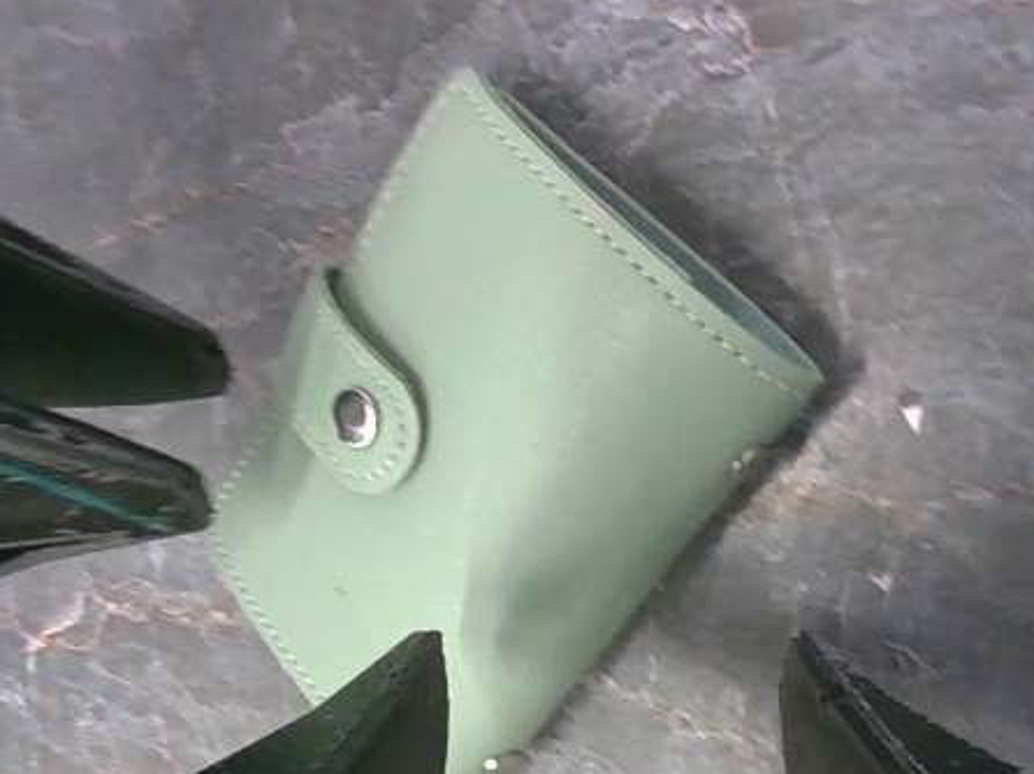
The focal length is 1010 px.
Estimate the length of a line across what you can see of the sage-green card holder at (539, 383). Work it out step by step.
Actual span ≈ 7.3 cm
Opposite edges: (302, 309), (647, 590)
Span in the image = √((647 − 302)² + (590 − 309)²) = 445 px
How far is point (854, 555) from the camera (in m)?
0.15
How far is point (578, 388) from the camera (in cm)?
14.0
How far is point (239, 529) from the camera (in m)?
0.19
